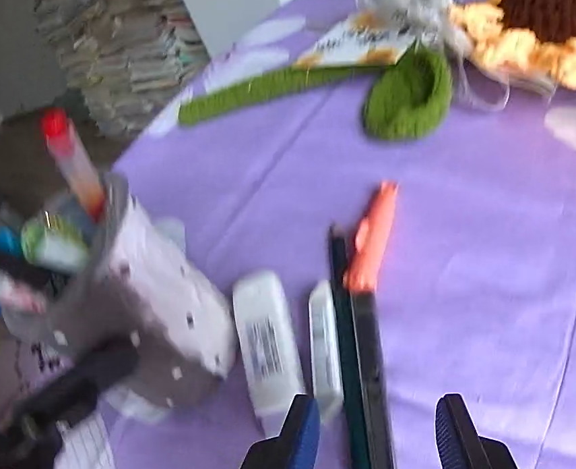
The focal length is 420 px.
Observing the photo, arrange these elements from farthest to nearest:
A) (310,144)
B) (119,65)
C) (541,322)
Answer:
(119,65) → (310,144) → (541,322)

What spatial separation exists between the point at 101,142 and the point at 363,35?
63.76 inches

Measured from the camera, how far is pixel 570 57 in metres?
0.169

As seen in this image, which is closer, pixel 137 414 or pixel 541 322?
pixel 541 322

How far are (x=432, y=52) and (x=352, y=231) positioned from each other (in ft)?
0.433

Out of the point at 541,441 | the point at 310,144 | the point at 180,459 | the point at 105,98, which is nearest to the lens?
the point at 541,441

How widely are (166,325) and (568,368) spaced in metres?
0.164

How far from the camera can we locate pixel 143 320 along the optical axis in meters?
0.144

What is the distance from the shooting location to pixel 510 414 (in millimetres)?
134

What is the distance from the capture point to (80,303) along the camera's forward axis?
0.398 ft

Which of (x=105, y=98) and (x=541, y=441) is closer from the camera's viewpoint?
(x=541, y=441)

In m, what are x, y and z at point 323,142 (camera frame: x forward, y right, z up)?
(0.272, 0.022, 0.062)

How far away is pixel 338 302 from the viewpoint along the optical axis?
184 millimetres

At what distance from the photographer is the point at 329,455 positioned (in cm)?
15.2

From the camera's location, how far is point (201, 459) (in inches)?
6.71

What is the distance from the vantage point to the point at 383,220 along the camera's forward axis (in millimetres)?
202

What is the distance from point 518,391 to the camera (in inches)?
5.42

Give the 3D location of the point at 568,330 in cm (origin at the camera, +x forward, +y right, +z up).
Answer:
(14.4, 11.8, -3.8)

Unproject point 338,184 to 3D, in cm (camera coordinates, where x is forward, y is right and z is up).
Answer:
(24.2, 2.9, 2.9)

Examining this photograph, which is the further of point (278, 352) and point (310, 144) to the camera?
point (310, 144)

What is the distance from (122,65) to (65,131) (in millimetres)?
1294

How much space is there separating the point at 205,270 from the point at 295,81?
0.526 ft

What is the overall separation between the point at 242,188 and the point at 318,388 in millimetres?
152
